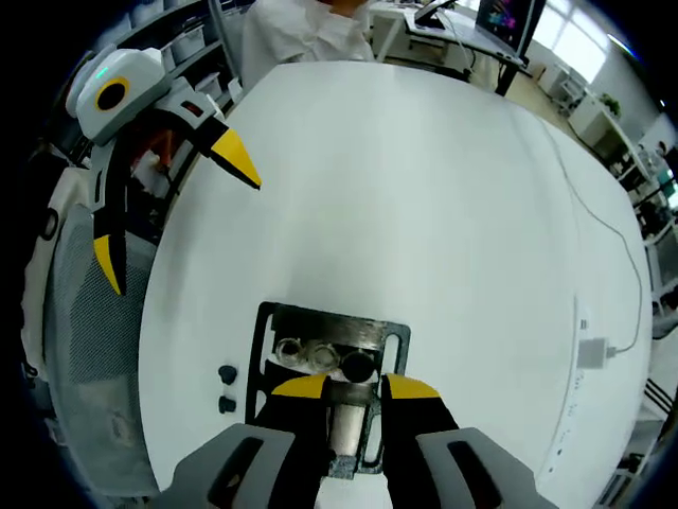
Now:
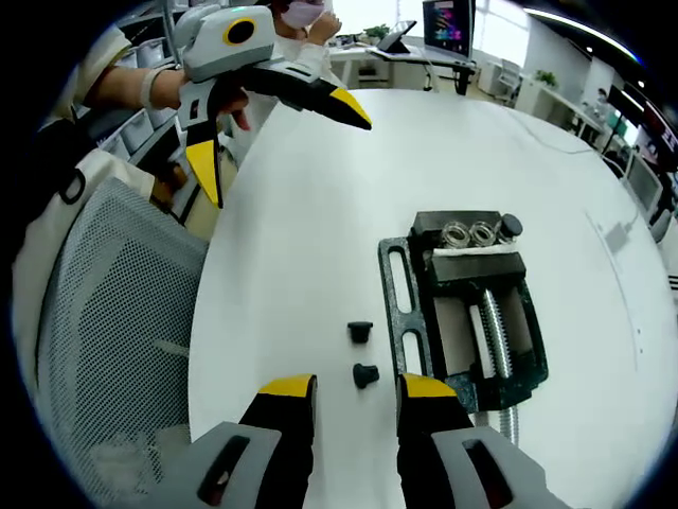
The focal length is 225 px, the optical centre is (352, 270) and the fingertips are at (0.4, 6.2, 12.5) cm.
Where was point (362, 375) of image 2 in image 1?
[221, 407]
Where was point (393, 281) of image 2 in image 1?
[261, 344]
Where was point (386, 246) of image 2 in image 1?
[266, 310]
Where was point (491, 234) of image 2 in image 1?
[333, 361]
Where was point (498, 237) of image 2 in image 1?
[340, 366]
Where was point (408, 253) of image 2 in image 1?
[274, 331]
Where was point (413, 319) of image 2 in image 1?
[265, 381]
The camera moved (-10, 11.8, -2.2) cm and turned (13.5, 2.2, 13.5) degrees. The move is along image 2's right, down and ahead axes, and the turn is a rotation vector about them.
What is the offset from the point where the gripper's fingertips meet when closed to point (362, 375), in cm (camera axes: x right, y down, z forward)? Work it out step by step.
Match in image 1: (221, 407)
Lens distortion: too large to triangulate
Depth ≈ 14.0 cm
Right of the camera ≈ 0.7 cm
Down from the camera ≈ 7.1 cm
From the fingertips = (right, down, depth) - fingertips = (0.7, 7.1, 14.0) - (0.4, 6.2, 12.5) = (0.3, 0.9, 1.5) cm
Between the fingers? maybe
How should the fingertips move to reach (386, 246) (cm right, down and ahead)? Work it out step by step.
Match in image 1: (266, 310)
Lens distortion: small
With the camera's turn undone = (266, 310) rotated by (-13.5, -2.2, -13.5) degrees = (268, 392)
Disparity in y = 392 - 246 = 146 px
Pixels from centre = 392 - 270 = 122 px
Depth = (focal length * move down - pixels from centre * move ahead) / disparity = (225 * 11.8 - 122 * (-2.2)) / 146 = (2655 - (-268.4)) / 146 = 2923.4 / 146 = 20.0 cm
Right of the camera = (x - centre x) * depth / focal length = (386 - 352) * 20.0 / 225 = 3.0 cm
Down from the camera = (y - centre y) * depth / focal length = (246 - 270) * 20.0 / 225 = -2.1 cm
From the fingertips = (right, down, depth) - fingertips = (3.0, -2.1, 20.0) - (0.4, 6.2, 12.5) = (2.6, -8.3, 7.5) cm
Between the fingers? no
